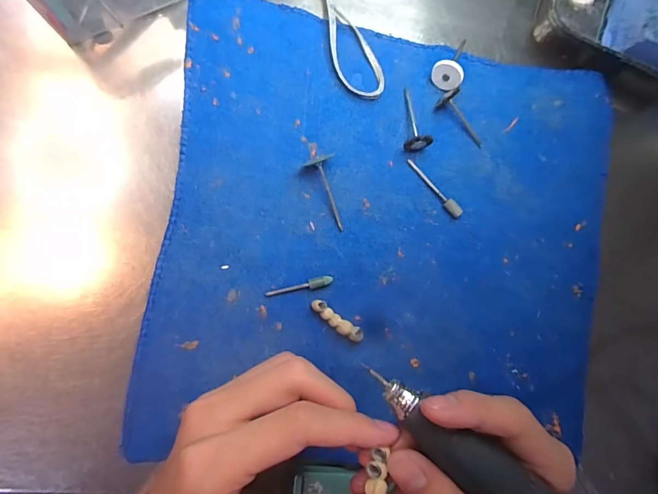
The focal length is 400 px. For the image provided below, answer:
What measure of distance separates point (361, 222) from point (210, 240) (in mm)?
94

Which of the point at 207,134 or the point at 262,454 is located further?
the point at 207,134

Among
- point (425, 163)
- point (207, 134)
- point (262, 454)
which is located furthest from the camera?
point (425, 163)

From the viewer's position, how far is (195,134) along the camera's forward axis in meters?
0.24

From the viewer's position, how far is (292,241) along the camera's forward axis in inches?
9.72

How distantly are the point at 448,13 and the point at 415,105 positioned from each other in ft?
0.25

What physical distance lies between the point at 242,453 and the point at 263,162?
158 millimetres

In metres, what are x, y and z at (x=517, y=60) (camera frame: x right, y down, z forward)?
(0.132, -0.130, 0.281)

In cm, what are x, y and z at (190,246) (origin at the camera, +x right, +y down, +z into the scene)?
(-8.3, 0.0, 23.9)

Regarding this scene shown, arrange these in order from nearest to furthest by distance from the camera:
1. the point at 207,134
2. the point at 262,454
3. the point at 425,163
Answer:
the point at 262,454 < the point at 207,134 < the point at 425,163

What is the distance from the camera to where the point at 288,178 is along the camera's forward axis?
0.25m

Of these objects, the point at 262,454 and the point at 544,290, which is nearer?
the point at 262,454

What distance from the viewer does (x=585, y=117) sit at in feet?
0.92

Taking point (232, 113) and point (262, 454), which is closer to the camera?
point (262, 454)

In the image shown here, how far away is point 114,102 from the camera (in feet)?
1.43

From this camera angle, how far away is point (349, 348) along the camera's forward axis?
25.1cm

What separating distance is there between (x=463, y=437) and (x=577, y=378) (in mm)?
144

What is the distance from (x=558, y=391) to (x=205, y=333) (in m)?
0.24

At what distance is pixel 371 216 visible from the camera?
0.26 meters

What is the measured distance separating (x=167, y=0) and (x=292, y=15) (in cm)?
7.4

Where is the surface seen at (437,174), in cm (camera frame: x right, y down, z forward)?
(7.2, -4.8, 26.6)

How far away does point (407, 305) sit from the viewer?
258 mm

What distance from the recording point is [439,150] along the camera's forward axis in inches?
10.51
